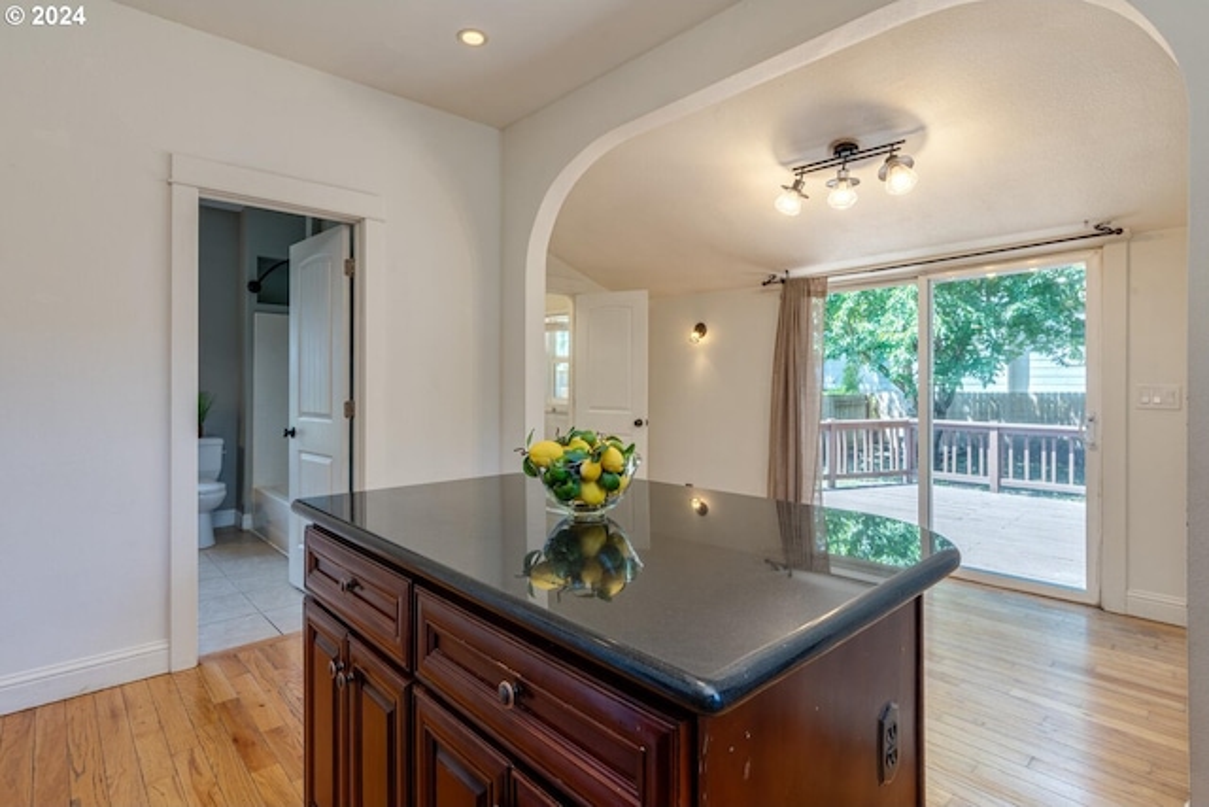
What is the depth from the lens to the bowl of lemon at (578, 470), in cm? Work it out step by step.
Edges: (521, 467), (637, 467)
True size across the view ≈ 23.8 cm
Apparent size = 637 − 521 = 116 px
Focal length ≈ 610 px
Depth = focal length × true size / apparent size = 610 × 23.8 / 116 = 125.2 cm
